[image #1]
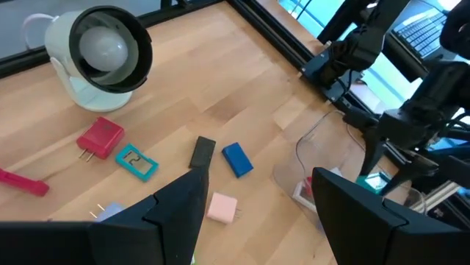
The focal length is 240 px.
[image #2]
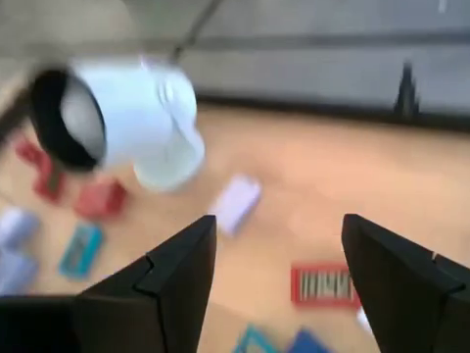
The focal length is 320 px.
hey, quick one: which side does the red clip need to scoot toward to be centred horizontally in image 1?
right
